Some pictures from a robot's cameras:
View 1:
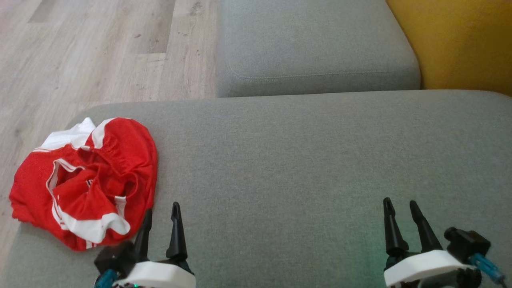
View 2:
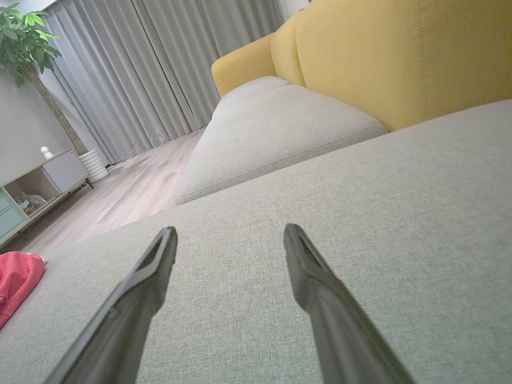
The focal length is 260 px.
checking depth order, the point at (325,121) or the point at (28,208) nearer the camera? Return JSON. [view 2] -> {"value": "point at (325,121)"}
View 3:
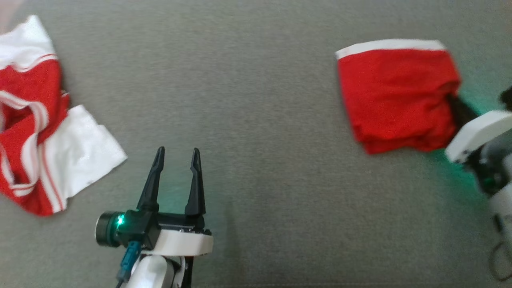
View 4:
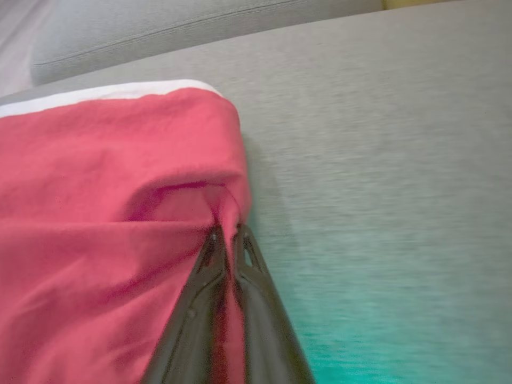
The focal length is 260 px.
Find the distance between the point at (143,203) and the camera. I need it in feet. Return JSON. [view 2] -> {"value_ft": 5.9}
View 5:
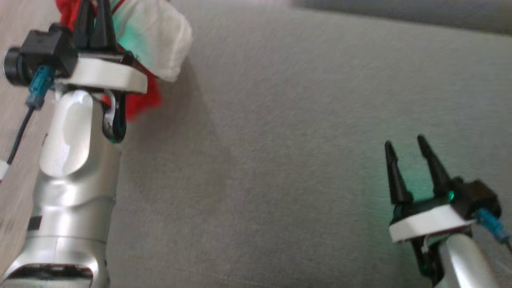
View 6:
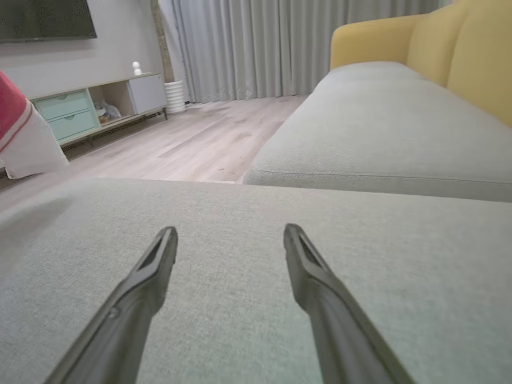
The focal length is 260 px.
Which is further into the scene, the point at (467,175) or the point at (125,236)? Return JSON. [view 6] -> {"value": "point at (467,175)"}
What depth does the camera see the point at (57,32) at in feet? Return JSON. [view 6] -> {"value_ft": 6.7}
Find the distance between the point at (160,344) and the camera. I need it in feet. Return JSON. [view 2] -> {"value_ft": 0.7}
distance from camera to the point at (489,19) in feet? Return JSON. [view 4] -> {"value_ft": 0.6}
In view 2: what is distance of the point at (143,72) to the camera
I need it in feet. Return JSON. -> {"value_ft": 11.3}
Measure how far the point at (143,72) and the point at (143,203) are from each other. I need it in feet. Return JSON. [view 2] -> {"value_ft": 8.0}
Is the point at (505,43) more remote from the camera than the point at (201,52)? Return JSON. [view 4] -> {"value": false}
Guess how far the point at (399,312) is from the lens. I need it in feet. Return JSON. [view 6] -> {"value_ft": 0.6}
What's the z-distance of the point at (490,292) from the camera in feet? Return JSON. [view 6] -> {"value_ft": 0.6}
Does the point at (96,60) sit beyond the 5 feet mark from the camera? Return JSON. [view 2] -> {"value": true}
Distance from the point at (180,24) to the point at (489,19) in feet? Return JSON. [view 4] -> {"value_ft": 1.1}
